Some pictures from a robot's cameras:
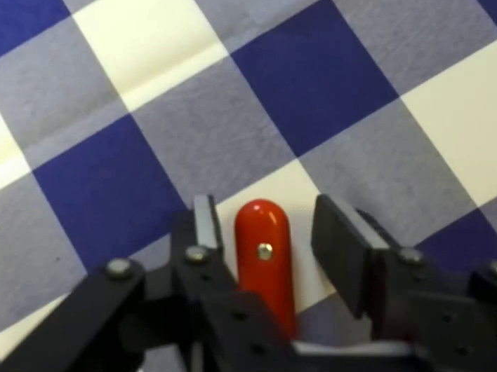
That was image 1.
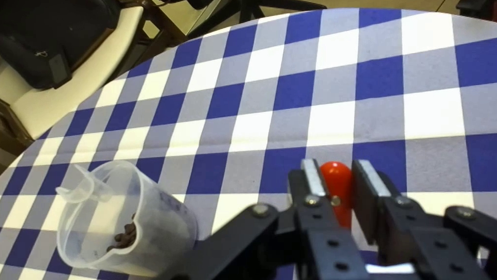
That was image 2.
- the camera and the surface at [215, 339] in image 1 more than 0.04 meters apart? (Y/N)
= Y
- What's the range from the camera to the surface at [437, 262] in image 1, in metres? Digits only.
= 0.181
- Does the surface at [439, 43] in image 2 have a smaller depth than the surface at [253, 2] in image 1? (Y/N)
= N
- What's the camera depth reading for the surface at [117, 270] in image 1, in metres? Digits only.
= 0.113
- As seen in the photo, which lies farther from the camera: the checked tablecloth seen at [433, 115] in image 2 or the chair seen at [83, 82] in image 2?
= chair
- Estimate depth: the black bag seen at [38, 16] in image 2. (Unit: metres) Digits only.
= 1.022
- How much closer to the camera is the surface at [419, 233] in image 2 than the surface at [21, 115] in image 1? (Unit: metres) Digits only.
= 0.077
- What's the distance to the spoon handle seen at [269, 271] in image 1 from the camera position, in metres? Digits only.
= 0.166
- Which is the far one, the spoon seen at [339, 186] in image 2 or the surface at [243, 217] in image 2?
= spoon seen at [339, 186] in image 2
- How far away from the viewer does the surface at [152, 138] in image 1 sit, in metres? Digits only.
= 0.179
